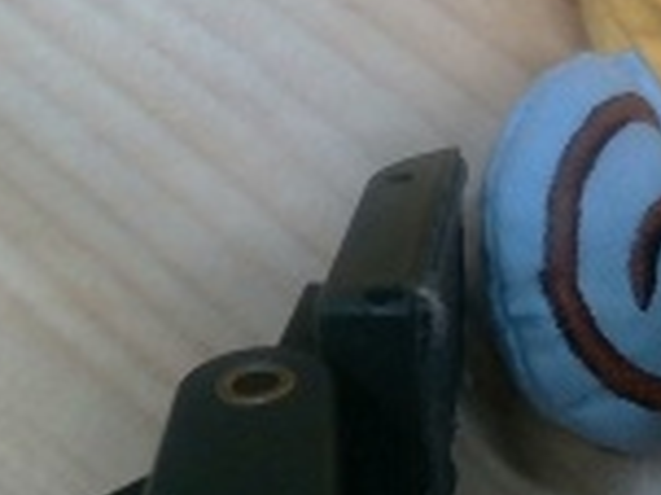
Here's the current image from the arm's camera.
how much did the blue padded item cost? can't tell from the photo
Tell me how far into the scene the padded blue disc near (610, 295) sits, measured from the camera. 10.0 cm
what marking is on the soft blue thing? it has a brown spiral stitched on it.
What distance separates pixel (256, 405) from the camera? 6.9 cm
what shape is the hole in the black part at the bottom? round
